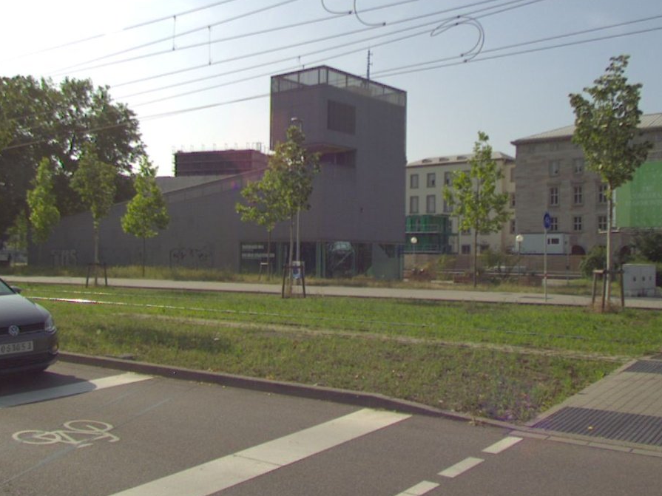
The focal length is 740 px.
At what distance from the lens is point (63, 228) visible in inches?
2582

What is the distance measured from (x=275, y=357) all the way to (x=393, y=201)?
144ft

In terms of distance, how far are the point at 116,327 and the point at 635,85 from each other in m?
13.1

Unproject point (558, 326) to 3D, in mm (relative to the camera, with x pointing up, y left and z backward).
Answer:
(-1473, -4365, -14522)

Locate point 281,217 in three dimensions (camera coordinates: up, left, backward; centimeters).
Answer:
(168, 285, -4153)

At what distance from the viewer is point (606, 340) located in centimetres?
1198

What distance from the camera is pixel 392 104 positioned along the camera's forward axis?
52602mm

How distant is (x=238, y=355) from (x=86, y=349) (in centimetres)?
232

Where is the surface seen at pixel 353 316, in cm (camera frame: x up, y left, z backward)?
(-143, -47, -1592)

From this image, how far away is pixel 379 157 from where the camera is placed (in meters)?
51.4

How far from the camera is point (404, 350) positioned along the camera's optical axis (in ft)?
33.1

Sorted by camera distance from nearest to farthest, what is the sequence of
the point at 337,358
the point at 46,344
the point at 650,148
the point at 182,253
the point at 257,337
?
the point at 46,344 < the point at 337,358 < the point at 257,337 < the point at 650,148 < the point at 182,253

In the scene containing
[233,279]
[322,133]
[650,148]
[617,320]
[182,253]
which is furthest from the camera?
[182,253]

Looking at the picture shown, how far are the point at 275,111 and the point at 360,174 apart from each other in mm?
7045

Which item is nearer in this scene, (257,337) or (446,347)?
(446,347)

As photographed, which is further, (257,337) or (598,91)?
(598,91)

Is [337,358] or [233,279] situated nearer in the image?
[337,358]

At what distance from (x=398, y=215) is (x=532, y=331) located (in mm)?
39716

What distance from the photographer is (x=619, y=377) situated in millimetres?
8161

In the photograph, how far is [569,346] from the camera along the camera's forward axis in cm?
1092

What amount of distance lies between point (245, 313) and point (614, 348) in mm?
9084

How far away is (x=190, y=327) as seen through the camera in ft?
43.1

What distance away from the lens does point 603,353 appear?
9904 mm
